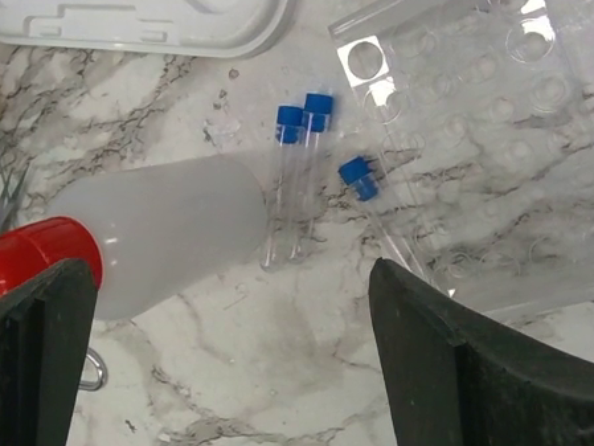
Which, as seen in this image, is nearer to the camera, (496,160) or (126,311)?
(126,311)

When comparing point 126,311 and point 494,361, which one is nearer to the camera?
point 494,361

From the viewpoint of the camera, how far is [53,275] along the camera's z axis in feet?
0.40

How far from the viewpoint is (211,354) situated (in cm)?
32.7

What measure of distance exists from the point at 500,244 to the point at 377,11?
11.5 centimetres

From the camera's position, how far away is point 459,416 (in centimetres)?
8.8

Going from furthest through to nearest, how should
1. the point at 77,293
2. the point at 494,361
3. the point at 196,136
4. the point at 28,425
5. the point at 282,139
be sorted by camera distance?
the point at 196,136, the point at 282,139, the point at 77,293, the point at 28,425, the point at 494,361

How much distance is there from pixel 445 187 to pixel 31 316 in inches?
7.71

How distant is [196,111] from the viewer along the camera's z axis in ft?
0.99

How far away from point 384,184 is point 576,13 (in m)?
0.10

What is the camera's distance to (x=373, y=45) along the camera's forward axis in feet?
0.84

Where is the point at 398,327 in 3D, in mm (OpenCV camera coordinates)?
(21, 21, 121)

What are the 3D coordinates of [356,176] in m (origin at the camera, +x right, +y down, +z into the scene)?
(0.027, -0.021, 0.265)

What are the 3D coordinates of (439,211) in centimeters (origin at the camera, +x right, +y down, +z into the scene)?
(6.3, -0.6, 26.2)

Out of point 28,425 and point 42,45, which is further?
point 42,45

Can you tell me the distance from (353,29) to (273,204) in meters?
0.09

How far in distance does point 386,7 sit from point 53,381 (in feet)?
0.68

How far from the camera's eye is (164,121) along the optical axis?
0.31 m

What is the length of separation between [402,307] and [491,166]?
0.500 feet

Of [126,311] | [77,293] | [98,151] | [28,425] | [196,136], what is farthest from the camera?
[98,151]

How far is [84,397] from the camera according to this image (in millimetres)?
375

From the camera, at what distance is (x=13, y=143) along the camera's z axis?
358mm

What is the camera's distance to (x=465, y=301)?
0.872ft
